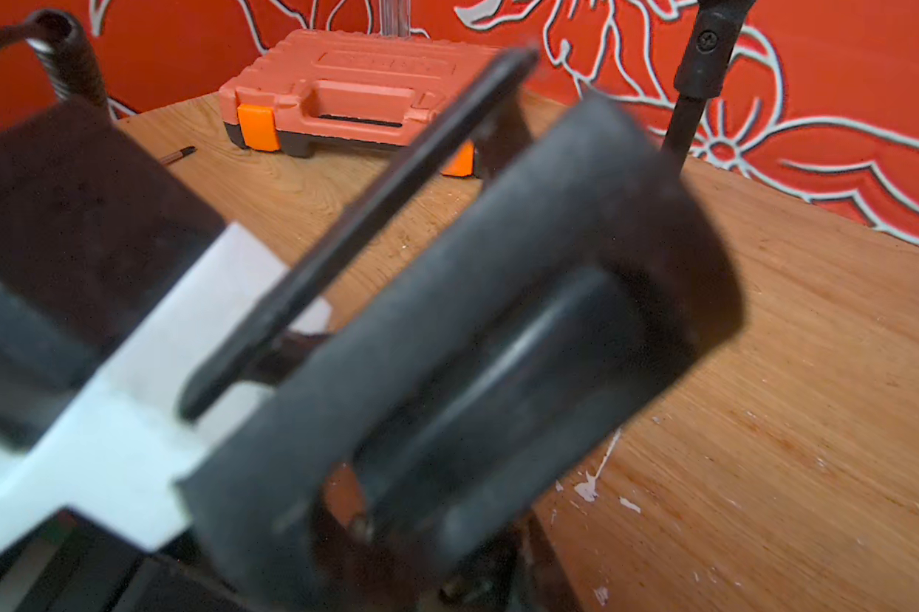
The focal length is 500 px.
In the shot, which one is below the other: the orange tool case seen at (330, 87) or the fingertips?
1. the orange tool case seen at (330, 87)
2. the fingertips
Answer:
2
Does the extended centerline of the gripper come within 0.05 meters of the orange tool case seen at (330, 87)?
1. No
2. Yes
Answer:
1
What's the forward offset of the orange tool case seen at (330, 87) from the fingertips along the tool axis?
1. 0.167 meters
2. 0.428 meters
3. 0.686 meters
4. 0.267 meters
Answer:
2
